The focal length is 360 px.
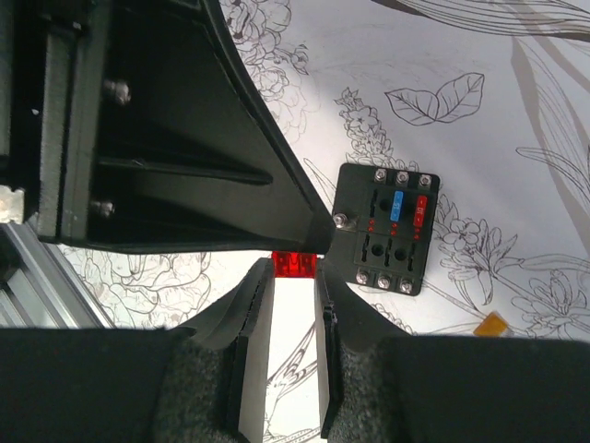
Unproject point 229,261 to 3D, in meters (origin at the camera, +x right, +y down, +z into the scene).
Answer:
(-0.055, 0.030, 0.292)

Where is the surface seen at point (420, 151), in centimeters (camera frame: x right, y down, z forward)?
(8.7, -5.1, 25.5)

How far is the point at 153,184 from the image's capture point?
102 millimetres

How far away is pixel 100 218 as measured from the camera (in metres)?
0.096

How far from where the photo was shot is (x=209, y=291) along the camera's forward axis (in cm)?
29.5

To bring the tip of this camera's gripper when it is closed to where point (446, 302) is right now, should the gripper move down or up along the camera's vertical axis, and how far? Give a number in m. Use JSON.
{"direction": "down", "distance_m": 0.036}

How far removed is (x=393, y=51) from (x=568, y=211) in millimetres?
161

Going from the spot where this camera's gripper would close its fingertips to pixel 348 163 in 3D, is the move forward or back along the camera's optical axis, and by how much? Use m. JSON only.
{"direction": "forward", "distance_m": 0.117}

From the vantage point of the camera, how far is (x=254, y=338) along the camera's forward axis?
3.01 inches

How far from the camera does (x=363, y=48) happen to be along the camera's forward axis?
269 mm

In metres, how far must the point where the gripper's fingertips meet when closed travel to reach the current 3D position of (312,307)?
0.132

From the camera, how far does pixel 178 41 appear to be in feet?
0.301

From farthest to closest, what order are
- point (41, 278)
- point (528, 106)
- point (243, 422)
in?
point (41, 278), point (528, 106), point (243, 422)

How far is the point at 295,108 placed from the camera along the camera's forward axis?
0.282 m

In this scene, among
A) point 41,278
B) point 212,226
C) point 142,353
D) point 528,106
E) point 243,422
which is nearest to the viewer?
point 142,353

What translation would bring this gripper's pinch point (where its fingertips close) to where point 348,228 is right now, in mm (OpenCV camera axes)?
(42, -15, 111)

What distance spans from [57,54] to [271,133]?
0.055 metres

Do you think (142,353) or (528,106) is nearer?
(142,353)

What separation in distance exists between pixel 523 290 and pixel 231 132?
22.2 centimetres

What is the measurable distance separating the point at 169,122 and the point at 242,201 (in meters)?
0.032

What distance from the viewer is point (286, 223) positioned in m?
0.124

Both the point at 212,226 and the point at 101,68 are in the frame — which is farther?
the point at 212,226

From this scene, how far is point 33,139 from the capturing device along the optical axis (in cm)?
8.7

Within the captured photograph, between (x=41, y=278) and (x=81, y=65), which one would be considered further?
(x=41, y=278)

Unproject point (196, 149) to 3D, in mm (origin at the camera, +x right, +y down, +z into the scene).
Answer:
(-29, -22, 105)

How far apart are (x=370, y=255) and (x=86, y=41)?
199 mm

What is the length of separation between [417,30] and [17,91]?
25.8cm
